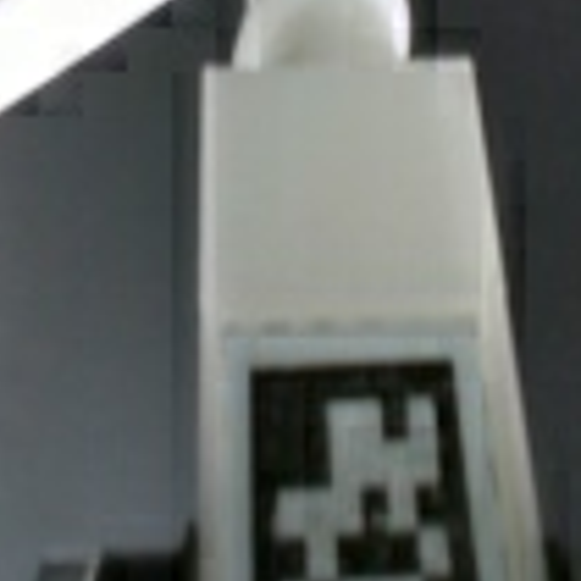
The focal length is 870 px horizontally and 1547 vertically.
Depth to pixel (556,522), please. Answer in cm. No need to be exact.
44 cm.
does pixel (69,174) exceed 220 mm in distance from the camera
Yes.
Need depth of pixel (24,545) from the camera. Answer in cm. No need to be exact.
42 cm.
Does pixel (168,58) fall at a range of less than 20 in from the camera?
Yes.
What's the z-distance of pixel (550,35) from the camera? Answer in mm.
287 mm.
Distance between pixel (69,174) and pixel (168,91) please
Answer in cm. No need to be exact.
4 cm.
